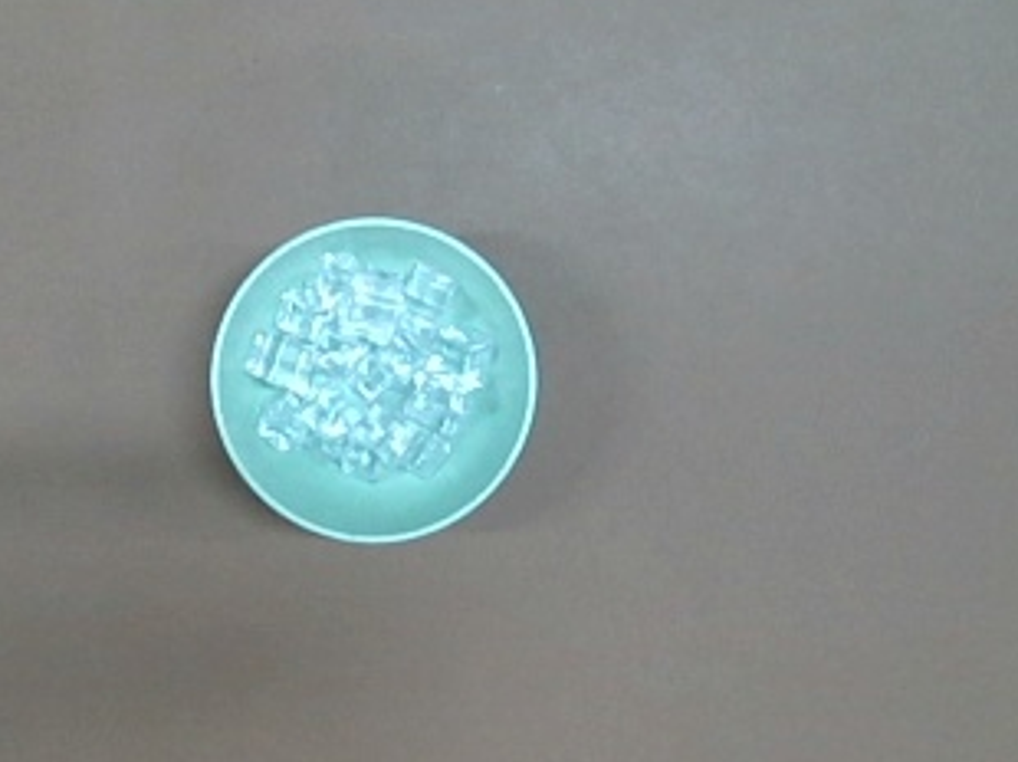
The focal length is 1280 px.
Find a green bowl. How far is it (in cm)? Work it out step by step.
Location: (330, 504)
Endpoints: (232, 309), (517, 452)
Size in pixels = √((517 - 232)² + (452 - 309)²) = 319 px
True size ≈ 13.3 cm
Distance from the camera = focal length × true size / size in pixels = 1280 × 13.3 / 319 = 53.4 cm
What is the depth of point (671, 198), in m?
0.559
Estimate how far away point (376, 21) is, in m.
0.550
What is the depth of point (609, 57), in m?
0.550
